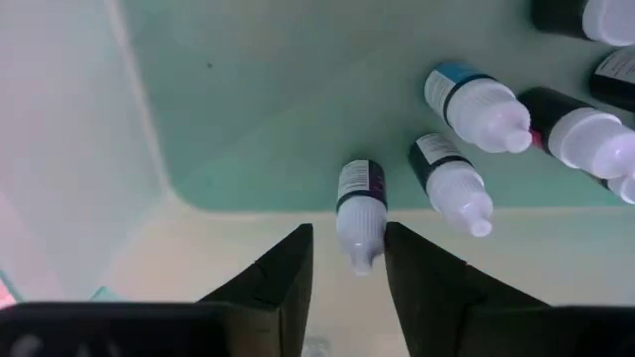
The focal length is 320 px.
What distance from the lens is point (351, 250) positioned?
0.321ft

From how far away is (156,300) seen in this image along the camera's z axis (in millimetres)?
181

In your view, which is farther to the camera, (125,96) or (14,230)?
(14,230)

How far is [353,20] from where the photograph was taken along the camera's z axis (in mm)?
109

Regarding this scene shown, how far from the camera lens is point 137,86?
121mm

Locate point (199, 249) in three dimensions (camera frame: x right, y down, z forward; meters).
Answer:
(-0.059, 0.035, 0.161)

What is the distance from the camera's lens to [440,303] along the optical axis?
0.214ft

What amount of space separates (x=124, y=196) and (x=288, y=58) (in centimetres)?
9.7

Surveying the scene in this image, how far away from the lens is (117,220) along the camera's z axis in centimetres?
15.2

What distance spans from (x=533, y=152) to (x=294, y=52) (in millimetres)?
107

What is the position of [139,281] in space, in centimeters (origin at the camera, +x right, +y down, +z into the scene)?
(-9.6, 5.5, 17.3)

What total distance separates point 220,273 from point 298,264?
0.111 meters

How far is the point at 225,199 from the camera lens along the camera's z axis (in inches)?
5.74

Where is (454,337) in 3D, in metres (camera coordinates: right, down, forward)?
(0.026, 0.030, 0.060)

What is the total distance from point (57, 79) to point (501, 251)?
20.9cm

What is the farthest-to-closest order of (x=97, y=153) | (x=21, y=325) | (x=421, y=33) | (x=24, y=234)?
(x=24, y=234) → (x=97, y=153) → (x=421, y=33) → (x=21, y=325)

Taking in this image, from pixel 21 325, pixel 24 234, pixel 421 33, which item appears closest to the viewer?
pixel 21 325

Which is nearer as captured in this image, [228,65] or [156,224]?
[228,65]

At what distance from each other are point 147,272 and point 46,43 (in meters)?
0.112

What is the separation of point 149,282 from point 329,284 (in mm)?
97

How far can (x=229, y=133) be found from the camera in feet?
0.425

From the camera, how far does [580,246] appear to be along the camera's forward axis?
0.534ft
